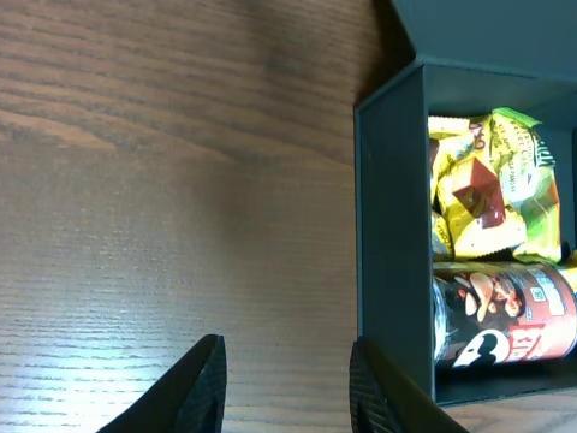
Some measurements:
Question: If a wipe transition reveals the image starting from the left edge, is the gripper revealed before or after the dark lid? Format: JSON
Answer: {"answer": "before"}

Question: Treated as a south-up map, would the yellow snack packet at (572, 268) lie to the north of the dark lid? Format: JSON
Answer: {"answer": "yes"}

